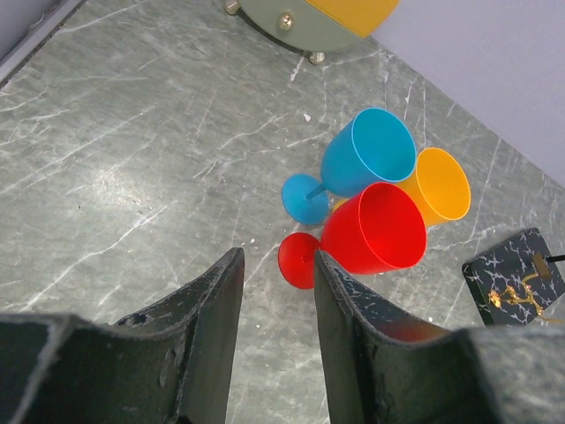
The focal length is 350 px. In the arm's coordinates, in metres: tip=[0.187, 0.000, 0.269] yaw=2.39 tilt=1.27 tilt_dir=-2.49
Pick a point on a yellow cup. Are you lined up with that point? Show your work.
Yellow cup: at (438, 187)
Spot straight below the gripper: (172, 306)
Offset right in the image ≈ 0.272 m
Offset up in the image ≈ 0.142 m
Image right, in the arm's axes = (cos(yaw), sin(yaw)) = (cos(2.39), sin(2.39)) = (-0.731, 0.683)
Image up, in the arm's axes = (-sin(yaw), cos(yaw)) = (-0.683, -0.731)
Move = offset right × image right + offset up × image up = 0.272 × (-0.731, 0.683) + 0.142 × (-0.683, -0.731) = (-0.296, 0.082) m
Goal = tip + move = (0.187, 0.000) + (-0.296, 0.082) = (-0.109, 0.082) m
Length of the move = √((-0.296)² + 0.082²) = 0.307 m
Lined up (within 0.02 m)? 0.307 ≥ 0.02, so no
